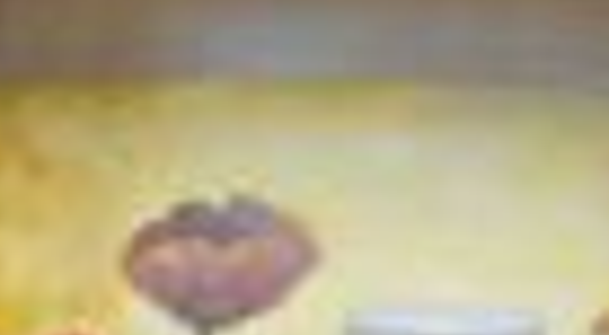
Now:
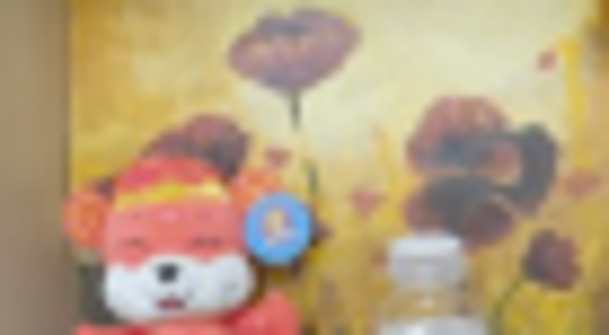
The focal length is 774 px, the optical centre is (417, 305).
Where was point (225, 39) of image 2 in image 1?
[124, 229]
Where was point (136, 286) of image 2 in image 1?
out of view
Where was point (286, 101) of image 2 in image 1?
out of view
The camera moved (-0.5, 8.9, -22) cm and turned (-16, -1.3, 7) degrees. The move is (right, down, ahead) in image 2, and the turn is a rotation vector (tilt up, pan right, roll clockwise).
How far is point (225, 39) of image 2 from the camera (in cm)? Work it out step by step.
In image 1: (124, 229)
Lens distortion: too large to triangulate
Depth by eye ~ 60.5 cm
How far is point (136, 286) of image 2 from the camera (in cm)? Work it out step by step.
In image 1: out of view, so can't triangulate
Depth by eye ~ 51.9 cm
